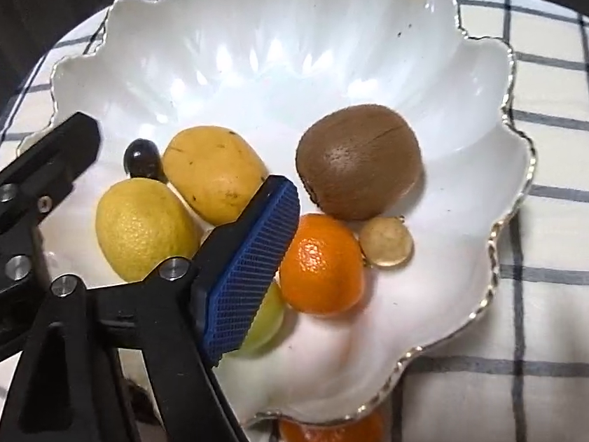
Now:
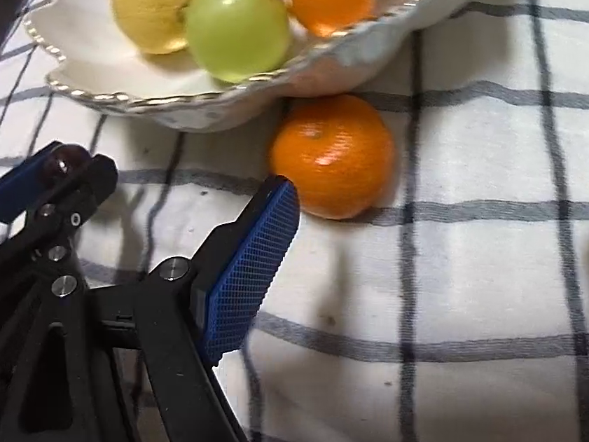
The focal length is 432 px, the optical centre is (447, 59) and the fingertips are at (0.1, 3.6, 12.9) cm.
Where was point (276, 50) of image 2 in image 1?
[269, 335]
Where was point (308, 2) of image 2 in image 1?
[301, 299]
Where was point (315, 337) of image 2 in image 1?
out of view
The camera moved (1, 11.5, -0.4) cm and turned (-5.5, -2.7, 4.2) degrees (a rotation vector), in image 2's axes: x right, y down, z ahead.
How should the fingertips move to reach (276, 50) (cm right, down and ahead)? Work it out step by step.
In image 1: (269, 335)
Lens distortion: too large to triangulate
Depth ≈ 17.1 cm
Right of the camera ≈ -7.2 cm
Down from the camera ≈ -0.4 cm
Offset = (right, down, depth) - fingertips = (-7.2, -0.4, 17.1) - (0.1, 3.6, 12.9) = (-7.3, -4.0, 4.2) cm
Between the fingers? no
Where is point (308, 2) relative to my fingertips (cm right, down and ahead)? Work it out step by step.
In image 1: (301, 299)
Lens distortion: too large to triangulate
Depth ≈ 17.4 cm
Right of the camera ≈ -5.8 cm
Down from the camera ≈ -2.4 cm
Offset = (right, down, depth) - fingertips = (-5.8, -2.4, 17.4) - (0.1, 3.6, 12.9) = (-5.9, -6.0, 4.5) cm
Between the fingers? no
